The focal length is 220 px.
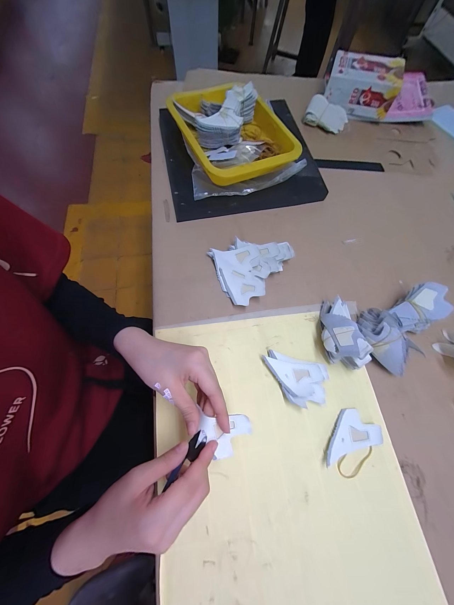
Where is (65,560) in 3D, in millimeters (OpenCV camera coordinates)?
(-154, 247, 211)

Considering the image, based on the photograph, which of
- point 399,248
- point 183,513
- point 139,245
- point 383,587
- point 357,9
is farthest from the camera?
point 139,245

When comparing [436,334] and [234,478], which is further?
[436,334]

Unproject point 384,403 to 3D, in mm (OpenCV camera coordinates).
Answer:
(228, 146, 317)

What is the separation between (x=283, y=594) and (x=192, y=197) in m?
0.56

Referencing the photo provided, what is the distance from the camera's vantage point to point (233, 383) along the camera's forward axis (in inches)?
12.85

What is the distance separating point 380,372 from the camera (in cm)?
33.2

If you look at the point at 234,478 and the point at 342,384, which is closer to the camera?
the point at 234,478

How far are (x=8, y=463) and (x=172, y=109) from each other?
60.8 cm

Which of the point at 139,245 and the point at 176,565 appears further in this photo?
the point at 139,245

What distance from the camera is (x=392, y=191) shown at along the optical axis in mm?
473

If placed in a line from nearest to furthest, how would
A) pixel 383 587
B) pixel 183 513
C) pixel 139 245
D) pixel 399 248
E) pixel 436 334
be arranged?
pixel 183 513 < pixel 383 587 < pixel 436 334 < pixel 399 248 < pixel 139 245

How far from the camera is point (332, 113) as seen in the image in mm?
522

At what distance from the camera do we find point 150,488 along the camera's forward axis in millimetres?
217

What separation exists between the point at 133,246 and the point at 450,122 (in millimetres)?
1289

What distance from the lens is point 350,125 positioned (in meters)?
0.52

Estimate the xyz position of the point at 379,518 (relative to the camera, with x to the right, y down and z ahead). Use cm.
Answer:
(18.7, 26.5, 27.0)

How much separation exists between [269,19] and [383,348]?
7.318ft

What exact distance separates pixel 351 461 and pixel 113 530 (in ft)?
0.92

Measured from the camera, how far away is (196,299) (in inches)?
14.69

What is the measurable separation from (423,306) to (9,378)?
20.94 inches

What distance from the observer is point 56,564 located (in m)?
0.21

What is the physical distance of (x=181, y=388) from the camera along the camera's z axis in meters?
0.24
